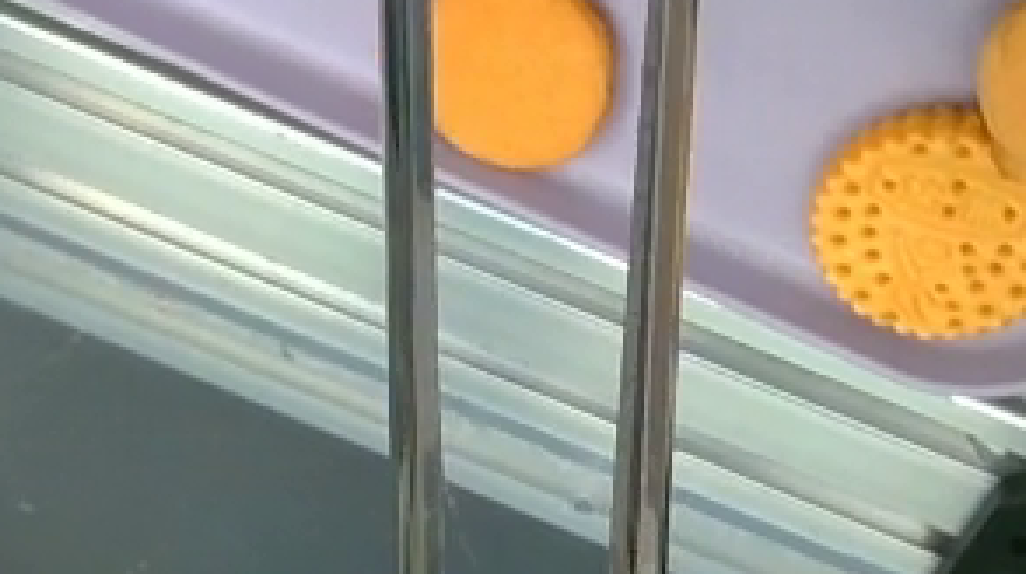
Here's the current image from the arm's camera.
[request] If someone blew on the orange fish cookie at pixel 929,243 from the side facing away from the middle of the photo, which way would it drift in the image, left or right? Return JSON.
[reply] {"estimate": "left"}
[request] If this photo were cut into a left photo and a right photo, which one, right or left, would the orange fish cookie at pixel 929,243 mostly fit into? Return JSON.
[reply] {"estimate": "right"}
